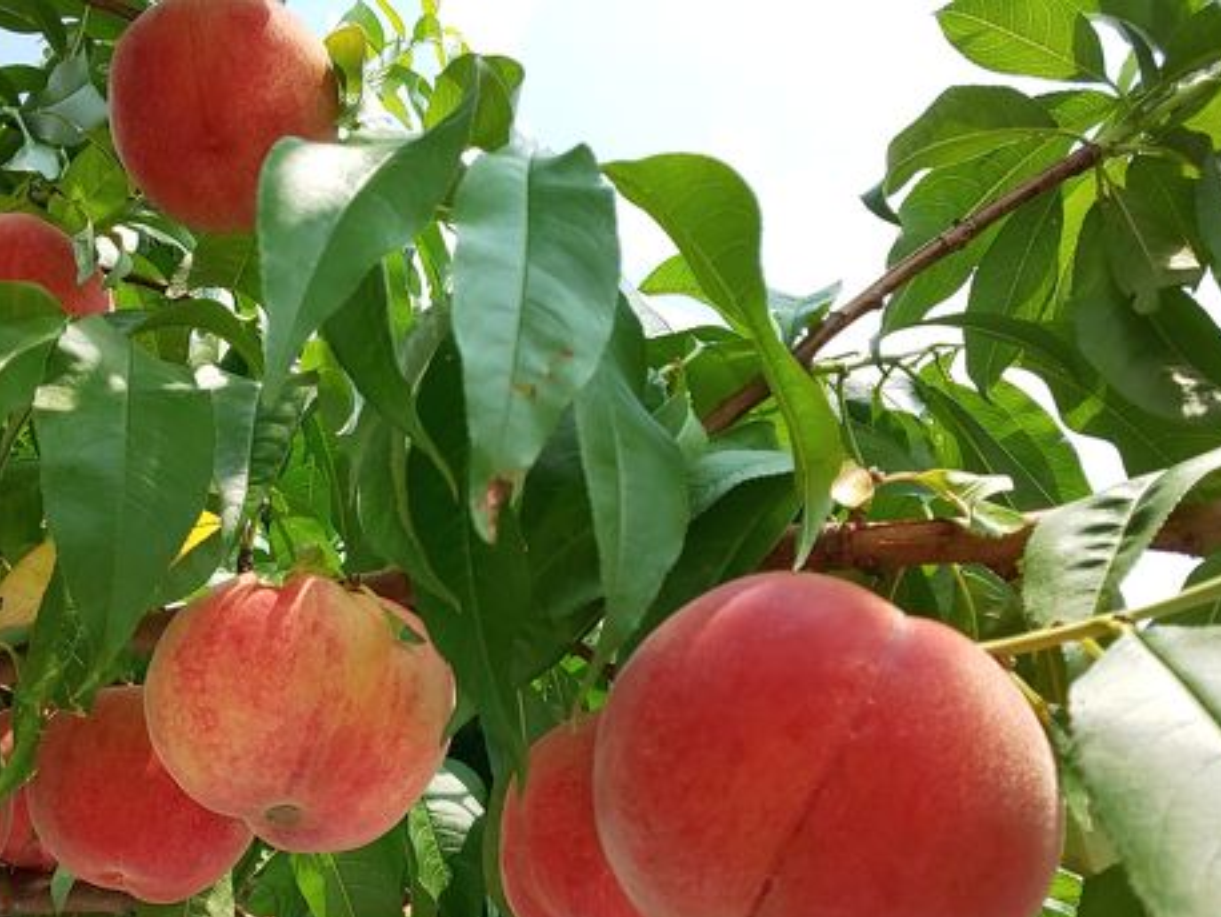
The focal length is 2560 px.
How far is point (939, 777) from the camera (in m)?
0.503
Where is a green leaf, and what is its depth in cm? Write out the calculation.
Pixel: (745, 305)
Opposite edges: (670, 155), (830, 507)
Span in the image = sqrt((830 - 670)**2 + (507 - 155)**2) = 387 px
Actual span ~ 8.0 cm
Distance = focal length * actual span / span in the image = 2560 * 8.0 / 387 = 52.9 cm
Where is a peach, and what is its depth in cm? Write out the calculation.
Pixel: (825, 798)
Opposite edges: (622, 675), (1033, 915)
Span in the image = sqrt((1033 - 622)**2 + (915 - 675)**2) = 476 px
Actual span ~ 9.5 cm
Distance = focal length * actual span / span in the image = 2560 * 9.5 / 476 = 51.1 cm
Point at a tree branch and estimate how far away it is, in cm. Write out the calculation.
Pixel: (907, 270)
Opposite edges: (705, 425), (1089, 142)
Span in the image = sqrt((1089 - 705)**2 + (425 - 142)**2) = 477 px
Actual span ~ 12.4 cm
Distance = focal length * actual span / span in the image = 2560 * 12.4 / 477 = 66.5 cm
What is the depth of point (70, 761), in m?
0.708
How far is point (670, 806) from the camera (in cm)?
51.6
